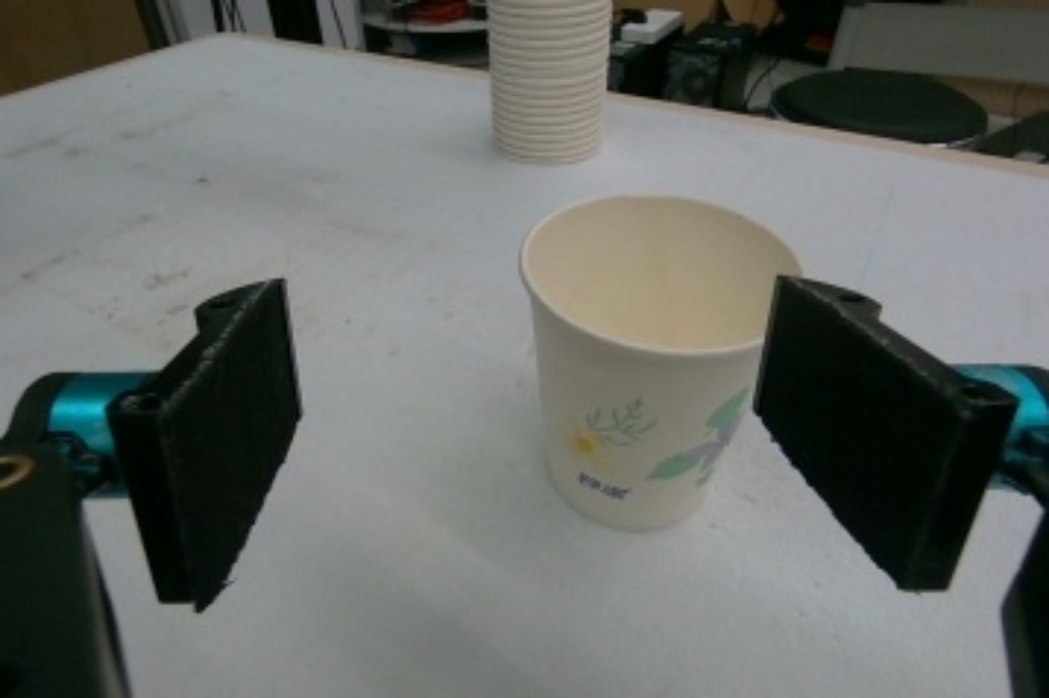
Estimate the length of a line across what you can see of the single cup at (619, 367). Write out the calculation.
Physical span: about 9.7 cm
Edges: (570, 503), (682, 198)
Span in the image = sqrt((682 - 570)^2 + (503 - 198)^2) = 325 px
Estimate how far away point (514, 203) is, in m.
0.356
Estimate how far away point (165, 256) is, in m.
0.331
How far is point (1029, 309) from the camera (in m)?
0.265
